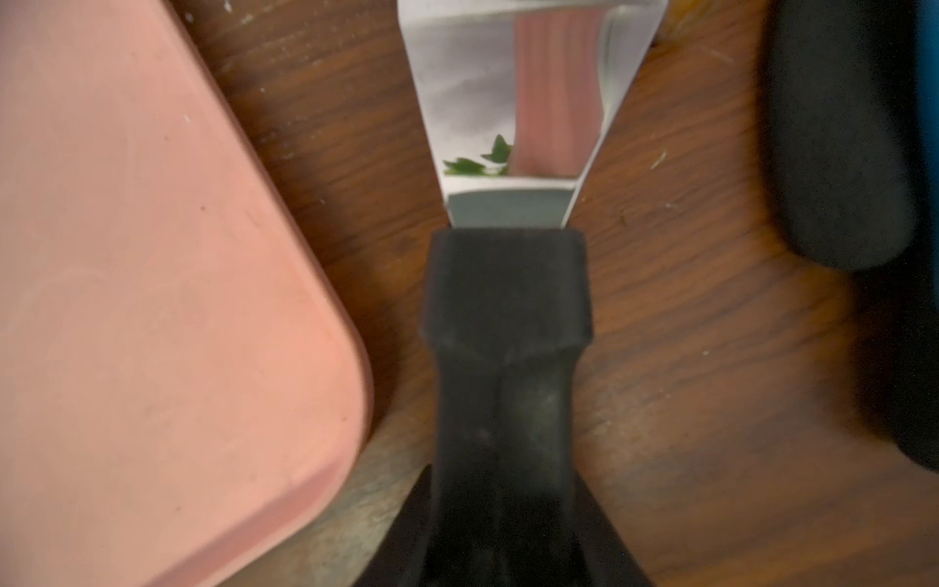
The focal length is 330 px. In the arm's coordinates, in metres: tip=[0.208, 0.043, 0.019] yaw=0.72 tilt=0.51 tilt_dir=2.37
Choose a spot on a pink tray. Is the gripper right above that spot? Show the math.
Pink tray: at (187, 388)
Where the gripper would land: (486, 479)
Error right in the picture ≈ -0.094 m
Error up in the picture ≈ 0.025 m
Picture right, in the arm's axes = (cos(yaw), sin(yaw)) = (cos(0.72), sin(0.72)) = (0.752, 0.659)
Picture up, in the arm's axes = (-sin(yaw), cos(yaw)) = (-0.659, 0.752)
Move = error right * picture right + error up * picture up = -0.094 * (0.752, 0.659) + 0.025 * (-0.659, 0.752) = (-0.087, -0.043) m
Goal = tip + move = (0.208, 0.043) + (-0.087, -0.043) = (0.121, 0.000) m
Length of the move = sqrt((-0.087)^2 + (-0.043)^2) = 0.097 m
Lined up (within 0.02 m)? 0.097 >= 0.02, so no
